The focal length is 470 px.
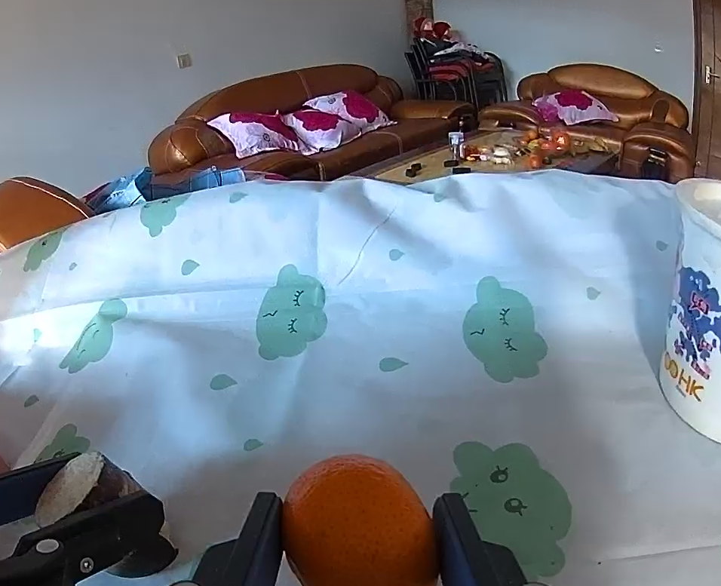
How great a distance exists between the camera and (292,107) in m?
2.76

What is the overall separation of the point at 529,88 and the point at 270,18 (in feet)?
6.59

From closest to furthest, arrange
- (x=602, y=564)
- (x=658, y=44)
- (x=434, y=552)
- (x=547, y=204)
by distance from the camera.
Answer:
(x=434, y=552) → (x=602, y=564) → (x=547, y=204) → (x=658, y=44)

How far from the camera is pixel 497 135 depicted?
6.908 ft

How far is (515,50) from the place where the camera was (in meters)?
3.53

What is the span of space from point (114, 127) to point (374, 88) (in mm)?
1921

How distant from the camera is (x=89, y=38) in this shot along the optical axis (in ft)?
6.50

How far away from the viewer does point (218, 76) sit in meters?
2.68

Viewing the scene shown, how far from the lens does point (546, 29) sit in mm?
3268

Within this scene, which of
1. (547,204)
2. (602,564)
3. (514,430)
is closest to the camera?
(602,564)

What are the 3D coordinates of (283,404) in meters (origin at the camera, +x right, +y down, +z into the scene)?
(-0.036, 0.051, 0.208)

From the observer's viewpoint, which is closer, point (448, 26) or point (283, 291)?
point (283, 291)

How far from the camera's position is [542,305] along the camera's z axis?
0.795ft

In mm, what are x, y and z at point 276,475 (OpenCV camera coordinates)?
(-34, 71, 171)

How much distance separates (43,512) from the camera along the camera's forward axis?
0.384 feet

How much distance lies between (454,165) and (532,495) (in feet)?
5.45

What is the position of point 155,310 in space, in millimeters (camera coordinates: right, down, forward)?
(-136, 7, 289)

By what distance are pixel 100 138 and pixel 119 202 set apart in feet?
4.47

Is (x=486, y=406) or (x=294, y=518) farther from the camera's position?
(x=486, y=406)

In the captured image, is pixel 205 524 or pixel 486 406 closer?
pixel 205 524

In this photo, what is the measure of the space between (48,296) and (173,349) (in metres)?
0.16

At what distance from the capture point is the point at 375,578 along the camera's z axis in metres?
0.09

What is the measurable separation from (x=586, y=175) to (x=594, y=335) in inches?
4.61
